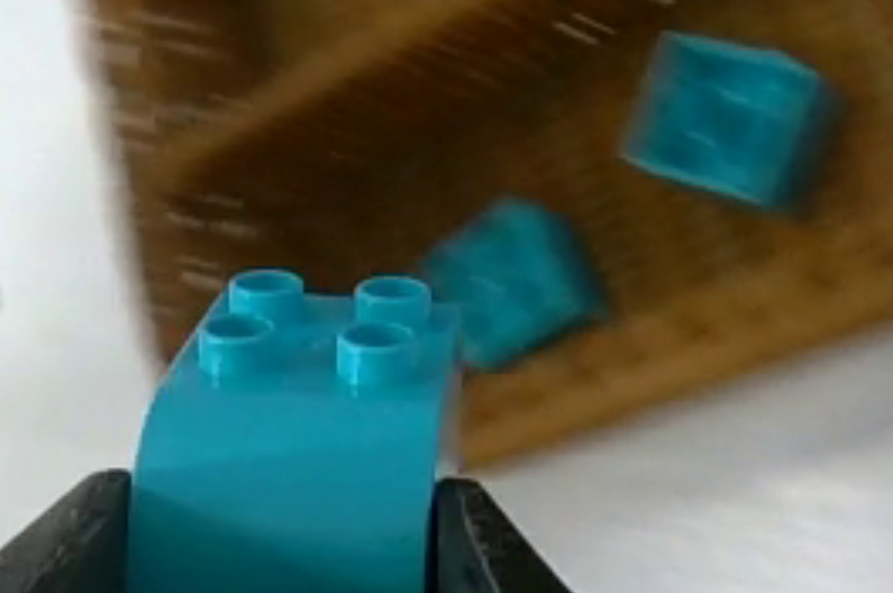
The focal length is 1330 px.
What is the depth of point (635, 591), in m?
0.339
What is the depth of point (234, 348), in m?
0.152
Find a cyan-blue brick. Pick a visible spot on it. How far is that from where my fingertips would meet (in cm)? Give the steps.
Where the fingertips would meet: pixel (282, 505), depth ≈ 14.9 cm
Cyan-blue brick: pixel (298, 422), depth ≈ 14.7 cm
Ahead = object depth − fingertip depth = 14.7 − 14.9 = -0.2 cm
Right of the fingertips ≈ 0.2 cm
Down from the fingertips ≈ -0.9 cm
Distance = √(ahead² + right² + down²) = √((-0.2)² + 0.2² + (-0.9)²) = 0.9 cm
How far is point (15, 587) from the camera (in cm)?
10.5
